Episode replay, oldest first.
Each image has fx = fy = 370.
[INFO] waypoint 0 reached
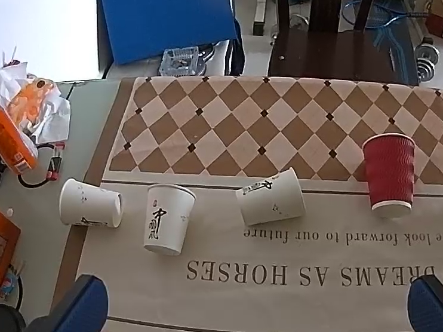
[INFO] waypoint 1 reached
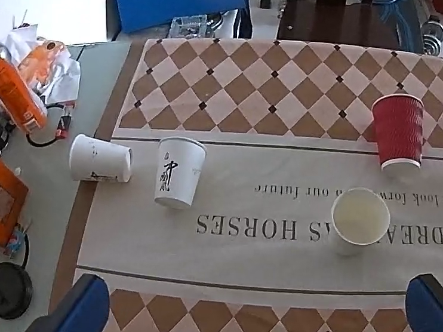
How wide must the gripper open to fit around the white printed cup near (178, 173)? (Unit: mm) 61 mm.
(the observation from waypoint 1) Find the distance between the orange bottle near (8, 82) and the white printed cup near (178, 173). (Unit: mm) 336 mm.
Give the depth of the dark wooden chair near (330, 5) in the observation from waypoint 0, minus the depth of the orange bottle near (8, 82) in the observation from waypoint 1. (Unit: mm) 754 mm.
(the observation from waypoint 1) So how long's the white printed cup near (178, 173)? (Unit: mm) 98 mm.
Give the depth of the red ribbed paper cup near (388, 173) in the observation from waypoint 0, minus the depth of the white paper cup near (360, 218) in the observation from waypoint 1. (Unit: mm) 76 mm.
